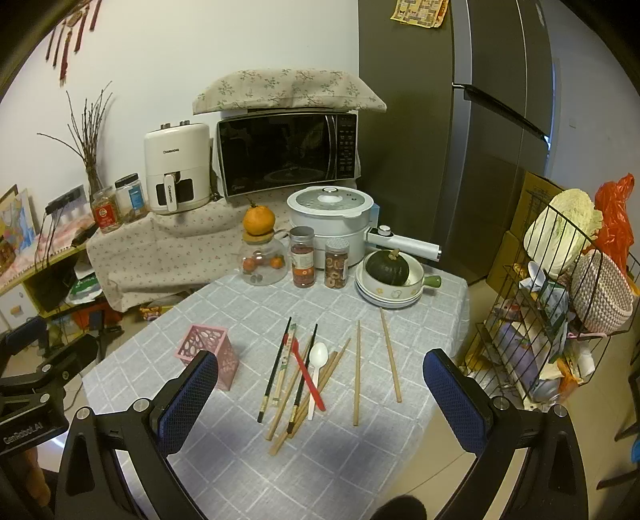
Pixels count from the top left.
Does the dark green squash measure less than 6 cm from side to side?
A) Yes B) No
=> B
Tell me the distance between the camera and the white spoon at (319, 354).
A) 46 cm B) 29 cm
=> A
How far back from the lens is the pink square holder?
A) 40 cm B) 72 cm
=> A
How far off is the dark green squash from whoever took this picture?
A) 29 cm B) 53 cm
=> B
